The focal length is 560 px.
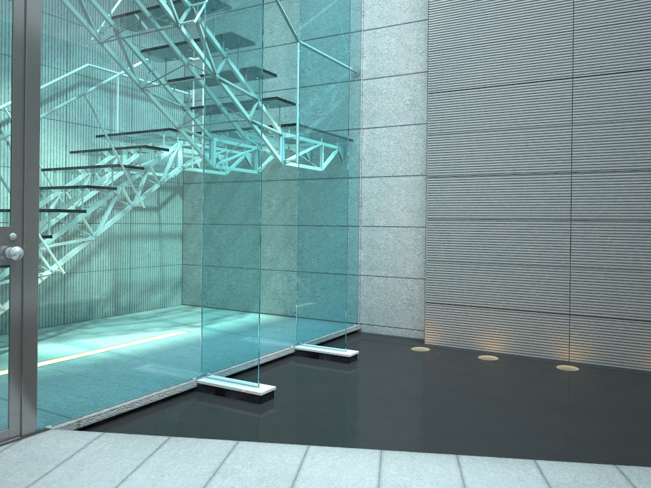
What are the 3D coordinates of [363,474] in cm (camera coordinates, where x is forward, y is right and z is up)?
(187, 13, -83)

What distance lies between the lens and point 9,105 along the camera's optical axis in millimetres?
2102

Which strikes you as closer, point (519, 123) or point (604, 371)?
point (604, 371)

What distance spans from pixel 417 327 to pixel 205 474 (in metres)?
2.79

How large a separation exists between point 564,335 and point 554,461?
1.88 metres

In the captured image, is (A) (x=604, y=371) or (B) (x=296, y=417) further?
(A) (x=604, y=371)

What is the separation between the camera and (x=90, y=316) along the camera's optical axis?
241cm

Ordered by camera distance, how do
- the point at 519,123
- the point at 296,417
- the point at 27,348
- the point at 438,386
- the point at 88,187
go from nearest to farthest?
the point at 27,348 → the point at 88,187 → the point at 296,417 → the point at 438,386 → the point at 519,123

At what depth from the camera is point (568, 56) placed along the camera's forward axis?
3710 mm

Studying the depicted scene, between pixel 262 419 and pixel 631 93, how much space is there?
2949 mm

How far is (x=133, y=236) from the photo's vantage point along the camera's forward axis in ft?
8.56

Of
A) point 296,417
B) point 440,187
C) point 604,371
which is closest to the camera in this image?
point 296,417

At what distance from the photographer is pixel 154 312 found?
2726 millimetres

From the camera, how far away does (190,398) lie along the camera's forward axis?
2.83 meters

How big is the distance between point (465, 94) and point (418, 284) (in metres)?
1.47

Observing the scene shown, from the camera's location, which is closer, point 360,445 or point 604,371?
point 360,445

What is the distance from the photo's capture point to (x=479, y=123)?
399 centimetres

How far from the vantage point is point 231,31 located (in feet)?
9.59

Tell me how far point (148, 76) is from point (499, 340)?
283 cm

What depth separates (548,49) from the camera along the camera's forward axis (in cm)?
376

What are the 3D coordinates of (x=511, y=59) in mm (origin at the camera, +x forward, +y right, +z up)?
(3881, 1281, 1137)

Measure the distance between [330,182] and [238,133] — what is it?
0.96 m

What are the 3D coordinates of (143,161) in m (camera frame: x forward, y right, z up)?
(2.66, -0.86, 0.30)
